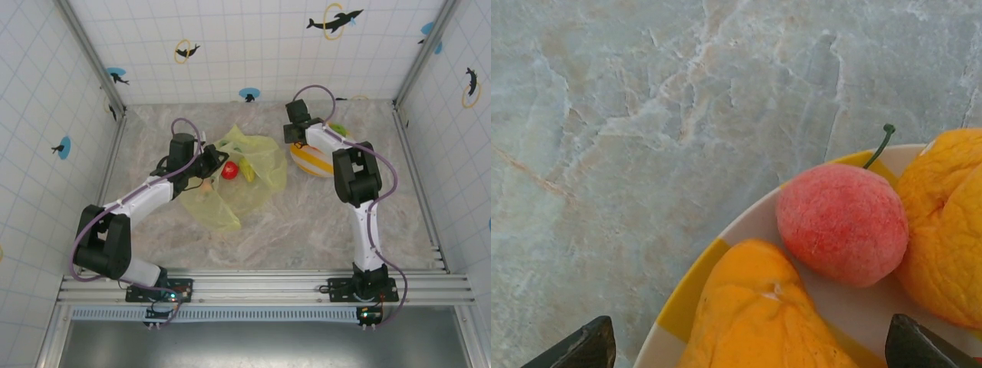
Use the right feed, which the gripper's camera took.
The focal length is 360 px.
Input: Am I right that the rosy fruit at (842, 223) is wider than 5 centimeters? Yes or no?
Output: no
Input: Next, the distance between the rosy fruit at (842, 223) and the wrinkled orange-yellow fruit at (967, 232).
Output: 3.3 centimeters or so.
